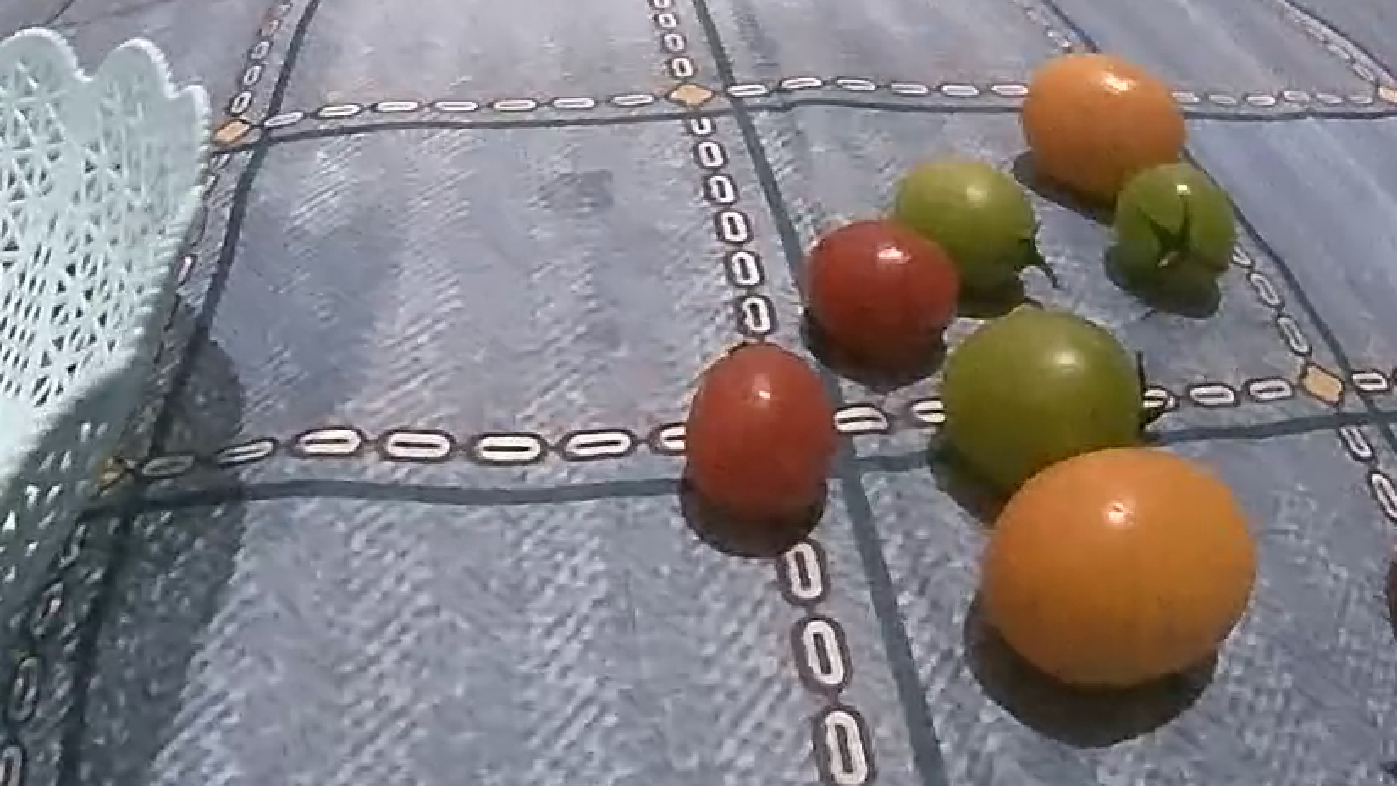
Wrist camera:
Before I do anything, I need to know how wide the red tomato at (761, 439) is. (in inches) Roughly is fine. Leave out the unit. 1
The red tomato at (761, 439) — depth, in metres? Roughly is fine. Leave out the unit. 0.16
